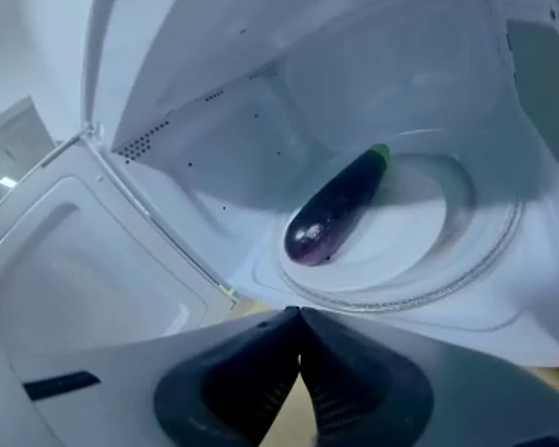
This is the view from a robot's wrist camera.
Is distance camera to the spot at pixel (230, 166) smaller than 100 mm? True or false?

False

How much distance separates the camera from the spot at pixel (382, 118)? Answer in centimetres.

About 26.5 cm

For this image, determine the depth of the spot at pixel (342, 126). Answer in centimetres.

About 30.7 cm

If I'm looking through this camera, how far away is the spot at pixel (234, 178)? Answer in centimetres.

About 27.9 cm

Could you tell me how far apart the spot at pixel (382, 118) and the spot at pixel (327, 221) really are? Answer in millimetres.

About 186 mm

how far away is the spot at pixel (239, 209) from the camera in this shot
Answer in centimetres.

About 28.3 cm

